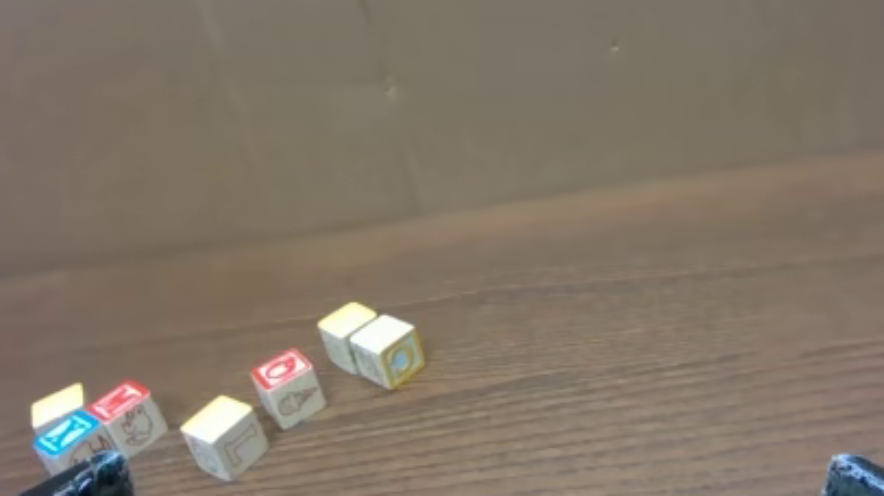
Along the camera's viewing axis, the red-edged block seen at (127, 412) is 417 mm out.
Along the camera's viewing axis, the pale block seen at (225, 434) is 377 mm out.
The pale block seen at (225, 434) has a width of 41 mm.
